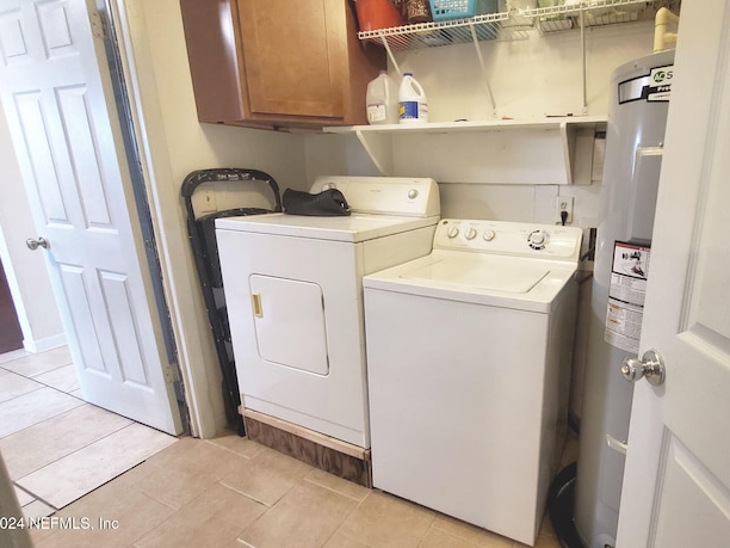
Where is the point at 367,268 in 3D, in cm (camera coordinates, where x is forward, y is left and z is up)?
(152, -1, 2)

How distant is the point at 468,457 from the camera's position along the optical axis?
1.42 meters

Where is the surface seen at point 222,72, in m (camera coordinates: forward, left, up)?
(1.65, 0.56, 0.80)

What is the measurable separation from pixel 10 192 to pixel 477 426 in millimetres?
3394

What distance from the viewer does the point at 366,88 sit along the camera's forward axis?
196 cm

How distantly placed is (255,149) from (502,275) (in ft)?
4.58

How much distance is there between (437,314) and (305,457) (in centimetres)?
100

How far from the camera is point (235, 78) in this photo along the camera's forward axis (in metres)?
1.61

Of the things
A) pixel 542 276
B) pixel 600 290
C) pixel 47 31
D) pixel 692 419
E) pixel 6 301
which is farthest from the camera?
pixel 6 301

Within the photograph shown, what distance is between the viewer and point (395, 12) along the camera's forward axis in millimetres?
1810

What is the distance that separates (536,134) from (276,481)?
184 cm

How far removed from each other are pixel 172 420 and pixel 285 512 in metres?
0.81

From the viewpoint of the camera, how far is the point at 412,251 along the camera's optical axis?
5.82ft

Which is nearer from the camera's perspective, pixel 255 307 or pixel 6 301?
pixel 255 307

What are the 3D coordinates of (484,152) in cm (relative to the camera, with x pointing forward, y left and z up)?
(191, -54, 55)

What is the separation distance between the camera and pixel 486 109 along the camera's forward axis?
187cm

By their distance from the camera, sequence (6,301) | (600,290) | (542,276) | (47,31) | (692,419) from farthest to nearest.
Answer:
(6,301) > (47,31) > (542,276) > (600,290) > (692,419)

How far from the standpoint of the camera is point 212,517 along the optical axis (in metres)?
1.60

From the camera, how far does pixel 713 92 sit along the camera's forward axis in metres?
0.62

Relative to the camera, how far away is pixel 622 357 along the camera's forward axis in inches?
45.1

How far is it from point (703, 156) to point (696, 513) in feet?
1.88

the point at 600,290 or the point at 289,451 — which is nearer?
the point at 600,290

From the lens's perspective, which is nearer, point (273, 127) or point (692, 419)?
point (692, 419)
